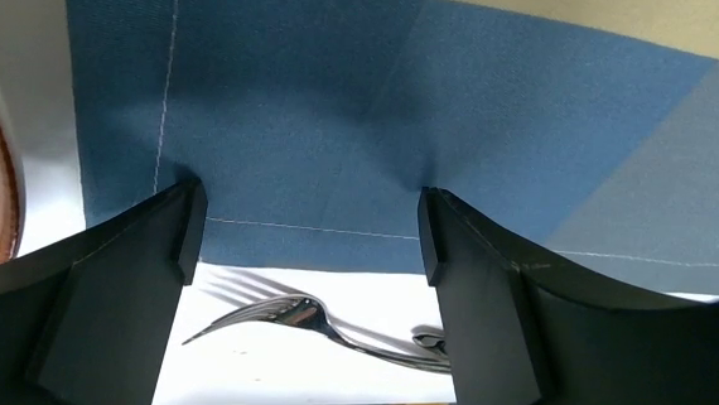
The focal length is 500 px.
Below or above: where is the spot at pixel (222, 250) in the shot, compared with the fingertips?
below
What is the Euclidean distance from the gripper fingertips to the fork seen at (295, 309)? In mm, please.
80 millimetres
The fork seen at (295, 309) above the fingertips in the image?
no
